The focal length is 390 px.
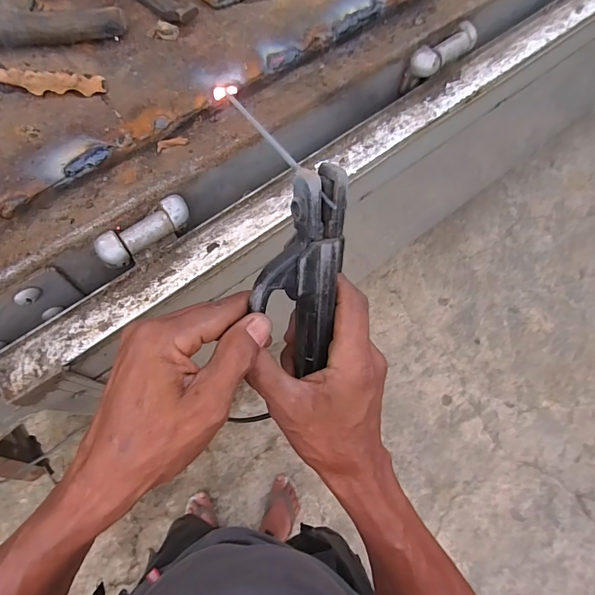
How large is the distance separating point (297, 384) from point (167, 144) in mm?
234

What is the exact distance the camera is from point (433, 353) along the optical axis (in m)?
1.606

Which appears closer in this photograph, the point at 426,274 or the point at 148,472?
the point at 148,472

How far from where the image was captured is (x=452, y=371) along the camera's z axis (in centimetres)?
159.6

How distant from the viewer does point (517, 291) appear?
1.759 metres

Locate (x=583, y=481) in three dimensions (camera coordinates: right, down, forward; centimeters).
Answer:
(95.3, 62.4, 153.7)

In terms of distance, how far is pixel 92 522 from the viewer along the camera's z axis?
0.199 meters

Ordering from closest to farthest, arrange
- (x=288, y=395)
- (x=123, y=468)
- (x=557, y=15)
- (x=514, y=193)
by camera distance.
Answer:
(x=123, y=468) → (x=288, y=395) → (x=557, y=15) → (x=514, y=193)

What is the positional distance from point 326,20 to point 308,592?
525mm

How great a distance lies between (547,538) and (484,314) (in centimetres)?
75.7

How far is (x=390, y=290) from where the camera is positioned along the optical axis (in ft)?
5.466

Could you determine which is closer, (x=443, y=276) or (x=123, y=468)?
(x=123, y=468)

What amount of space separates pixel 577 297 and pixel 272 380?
1903 mm

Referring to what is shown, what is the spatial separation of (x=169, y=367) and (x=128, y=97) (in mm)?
261

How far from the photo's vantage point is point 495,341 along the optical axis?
1655 mm

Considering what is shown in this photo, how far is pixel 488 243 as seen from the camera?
1812mm

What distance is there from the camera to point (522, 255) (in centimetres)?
182.7

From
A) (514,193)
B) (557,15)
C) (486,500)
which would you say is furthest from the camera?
(514,193)

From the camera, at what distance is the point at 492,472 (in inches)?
58.82

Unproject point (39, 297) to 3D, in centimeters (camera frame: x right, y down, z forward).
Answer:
(-22.4, 0.0, 30.9)

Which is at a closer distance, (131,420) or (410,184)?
(131,420)

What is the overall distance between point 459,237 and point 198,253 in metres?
1.642

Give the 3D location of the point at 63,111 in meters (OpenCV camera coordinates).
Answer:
(-0.208, -0.165, 0.316)
